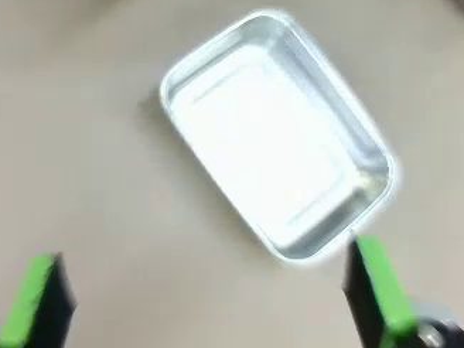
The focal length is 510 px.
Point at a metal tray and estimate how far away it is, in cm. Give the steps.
Pixel: (273, 123)
Opposite edges: (218, 185), (348, 88)
Apparent size = sqrt((348 - 218)^2 + (185 - 88)^2) = 162 px
True size: about 13.5 cm
Depth = focal length * true size / apparent size = 510 * 13.5 / 162 = 42.5 cm
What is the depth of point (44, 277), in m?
0.121
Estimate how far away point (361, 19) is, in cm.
48.7
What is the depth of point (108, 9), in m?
0.454
